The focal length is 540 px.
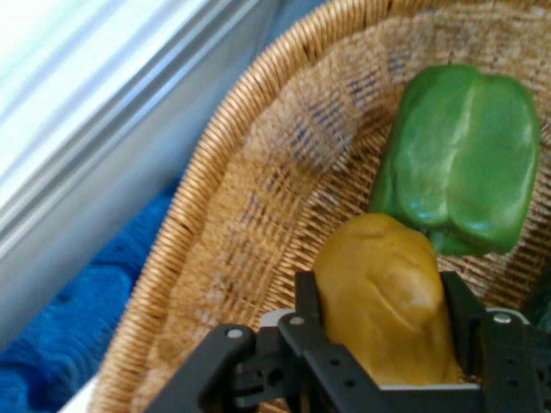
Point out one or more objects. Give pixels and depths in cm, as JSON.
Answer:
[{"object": "wicker basket", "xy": [214, 216], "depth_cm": 25.5}, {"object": "green bell pepper", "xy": [460, 159], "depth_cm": 22.4}]

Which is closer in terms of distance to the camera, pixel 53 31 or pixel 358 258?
pixel 358 258

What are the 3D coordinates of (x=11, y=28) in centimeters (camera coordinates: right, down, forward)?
(-17.4, -11.8, 35.9)

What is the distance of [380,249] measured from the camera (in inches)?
6.59

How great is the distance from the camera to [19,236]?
395 mm

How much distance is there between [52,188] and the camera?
1.244ft

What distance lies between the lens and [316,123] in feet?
0.91

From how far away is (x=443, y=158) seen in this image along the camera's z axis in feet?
0.74

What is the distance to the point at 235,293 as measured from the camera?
0.919 feet

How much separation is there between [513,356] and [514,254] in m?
0.18

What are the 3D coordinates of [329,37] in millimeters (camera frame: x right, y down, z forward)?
(24, -75, 239)

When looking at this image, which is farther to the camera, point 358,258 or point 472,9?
point 472,9

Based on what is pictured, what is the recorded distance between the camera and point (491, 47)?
10.45 inches

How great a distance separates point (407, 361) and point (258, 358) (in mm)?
45

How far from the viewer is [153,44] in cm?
35.0

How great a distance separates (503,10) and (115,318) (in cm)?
43.1

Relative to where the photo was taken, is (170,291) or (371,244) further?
(170,291)

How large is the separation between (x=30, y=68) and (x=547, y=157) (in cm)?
31.6
